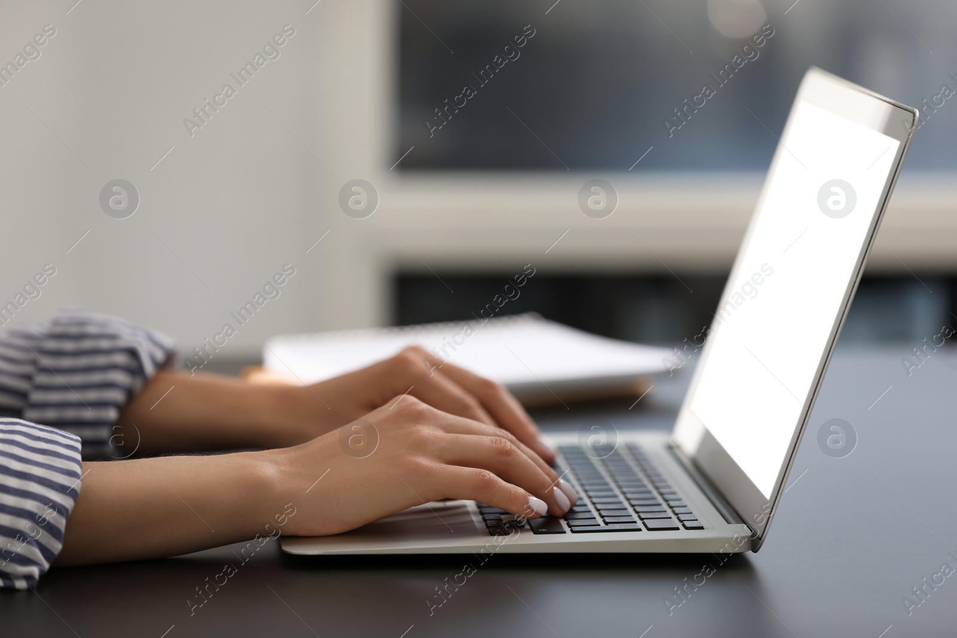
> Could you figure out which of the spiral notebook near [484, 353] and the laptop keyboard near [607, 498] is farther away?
spiral notebook
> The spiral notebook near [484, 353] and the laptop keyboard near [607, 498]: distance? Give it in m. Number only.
0.326
